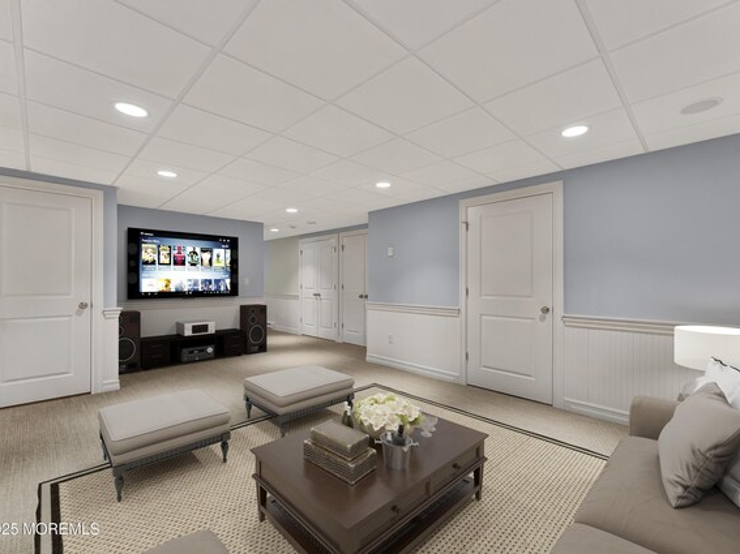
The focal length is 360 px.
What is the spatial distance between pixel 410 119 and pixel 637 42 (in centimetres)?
130

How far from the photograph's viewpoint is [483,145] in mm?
2910

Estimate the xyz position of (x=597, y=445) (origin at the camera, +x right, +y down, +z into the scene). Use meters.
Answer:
(1.85, 1.37, 2.78)

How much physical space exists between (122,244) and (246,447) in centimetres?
415

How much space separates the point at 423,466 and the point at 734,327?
8.95ft

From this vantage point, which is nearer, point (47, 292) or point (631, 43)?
point (631, 43)

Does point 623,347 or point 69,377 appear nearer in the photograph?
point 623,347

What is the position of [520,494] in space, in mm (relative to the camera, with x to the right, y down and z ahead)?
(941, 1360, 2165)

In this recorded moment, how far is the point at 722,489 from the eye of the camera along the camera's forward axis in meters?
1.32

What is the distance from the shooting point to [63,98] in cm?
226

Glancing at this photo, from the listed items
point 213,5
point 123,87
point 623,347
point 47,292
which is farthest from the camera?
point 47,292

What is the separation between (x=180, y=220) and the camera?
6.03 meters

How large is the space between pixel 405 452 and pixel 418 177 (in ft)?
9.51

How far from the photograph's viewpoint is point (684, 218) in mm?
2848

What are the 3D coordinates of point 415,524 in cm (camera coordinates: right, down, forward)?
(24, 127, 180)

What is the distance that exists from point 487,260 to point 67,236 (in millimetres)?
4785

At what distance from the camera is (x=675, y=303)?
9.50ft

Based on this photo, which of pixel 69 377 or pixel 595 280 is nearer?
pixel 595 280

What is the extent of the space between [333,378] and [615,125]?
3104 mm

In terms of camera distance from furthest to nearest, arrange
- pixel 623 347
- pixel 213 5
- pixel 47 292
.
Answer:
pixel 47 292 → pixel 623 347 → pixel 213 5

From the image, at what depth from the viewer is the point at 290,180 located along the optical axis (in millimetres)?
3981

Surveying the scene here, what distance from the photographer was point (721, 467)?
1256 millimetres

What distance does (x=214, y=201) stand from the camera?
201 inches
